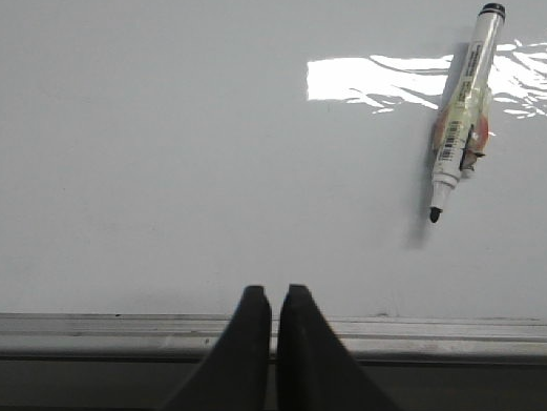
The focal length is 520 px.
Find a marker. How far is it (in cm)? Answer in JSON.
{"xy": [460, 134], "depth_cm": 28.3}
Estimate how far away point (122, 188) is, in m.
0.30
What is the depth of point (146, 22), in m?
0.33
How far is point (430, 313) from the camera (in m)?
0.28
